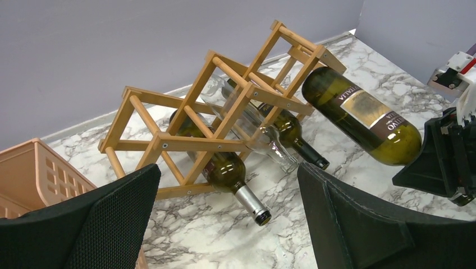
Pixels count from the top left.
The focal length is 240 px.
Is it false or true that the dark green bottle at (286, 123) lies on the side of the wine bottle at (387, 137) opposite the right?
True
If some code reports x(the wine bottle at (387, 137)) < x(the dark green bottle at (286, 123)) for this photo, which way across the image, left or right, does its x-axis run?
Left
